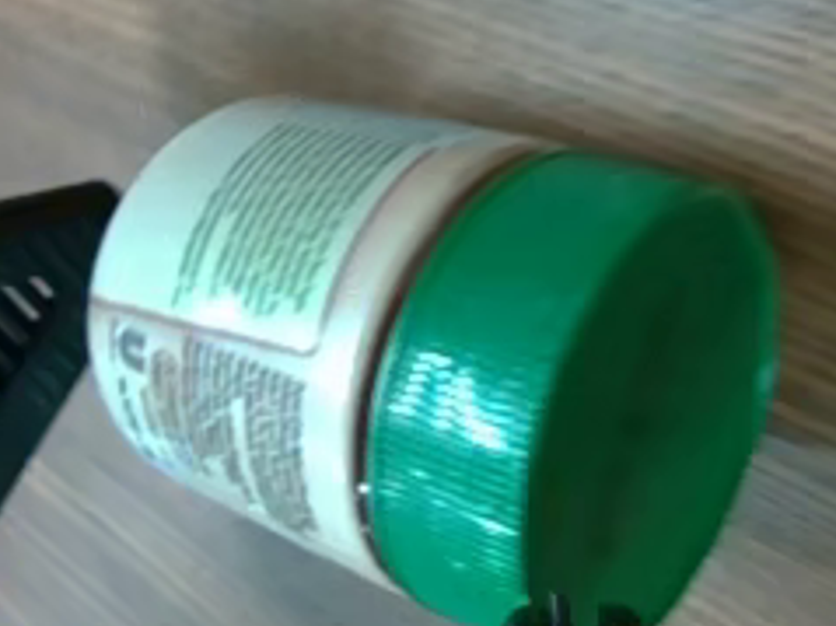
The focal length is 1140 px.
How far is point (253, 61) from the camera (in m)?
0.226
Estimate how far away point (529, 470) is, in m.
0.123
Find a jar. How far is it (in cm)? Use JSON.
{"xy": [431, 316], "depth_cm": 13.2}
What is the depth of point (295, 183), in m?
0.150
